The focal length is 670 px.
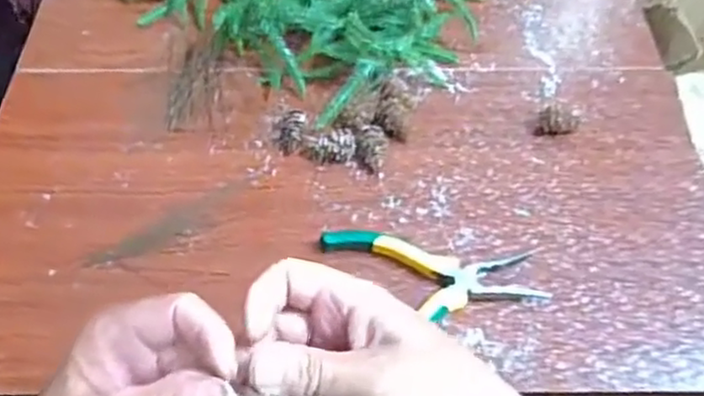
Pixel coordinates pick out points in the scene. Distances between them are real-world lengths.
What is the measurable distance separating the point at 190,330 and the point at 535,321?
0.256 meters

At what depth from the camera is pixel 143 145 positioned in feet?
1.788

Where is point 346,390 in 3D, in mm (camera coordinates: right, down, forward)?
(-2, 86, 307)

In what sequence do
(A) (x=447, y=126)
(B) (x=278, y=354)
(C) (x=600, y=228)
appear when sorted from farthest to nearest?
(A) (x=447, y=126) → (C) (x=600, y=228) → (B) (x=278, y=354)

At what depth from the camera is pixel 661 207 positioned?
1.725ft

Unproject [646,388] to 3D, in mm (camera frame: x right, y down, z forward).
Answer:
(190, 123, 445)

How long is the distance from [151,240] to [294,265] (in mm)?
194

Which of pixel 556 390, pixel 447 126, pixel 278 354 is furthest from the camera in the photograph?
pixel 447 126

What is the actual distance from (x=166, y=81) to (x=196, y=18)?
8.2 cm

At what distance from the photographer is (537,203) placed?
52.2 cm

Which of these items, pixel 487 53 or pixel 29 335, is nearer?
pixel 29 335

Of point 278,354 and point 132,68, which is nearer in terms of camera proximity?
point 278,354

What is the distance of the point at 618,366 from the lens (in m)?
0.451

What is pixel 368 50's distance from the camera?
1.800 ft

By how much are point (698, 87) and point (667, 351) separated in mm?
305

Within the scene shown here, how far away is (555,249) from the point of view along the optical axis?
50.1 centimetres

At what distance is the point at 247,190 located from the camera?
521mm

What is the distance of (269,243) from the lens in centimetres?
49.6

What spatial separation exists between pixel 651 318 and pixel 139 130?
415mm

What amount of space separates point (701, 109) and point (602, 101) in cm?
13.5

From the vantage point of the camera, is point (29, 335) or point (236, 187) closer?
point (29, 335)

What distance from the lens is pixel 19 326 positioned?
1.504ft

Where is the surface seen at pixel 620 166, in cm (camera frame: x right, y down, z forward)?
(21.5, -2.6, 54.1)
